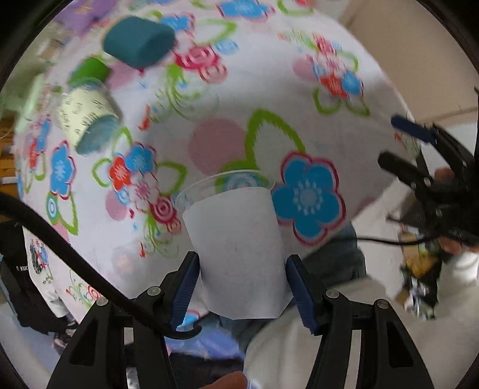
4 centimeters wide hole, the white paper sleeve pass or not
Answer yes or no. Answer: no
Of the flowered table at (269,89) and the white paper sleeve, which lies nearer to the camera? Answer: The white paper sleeve is closest.
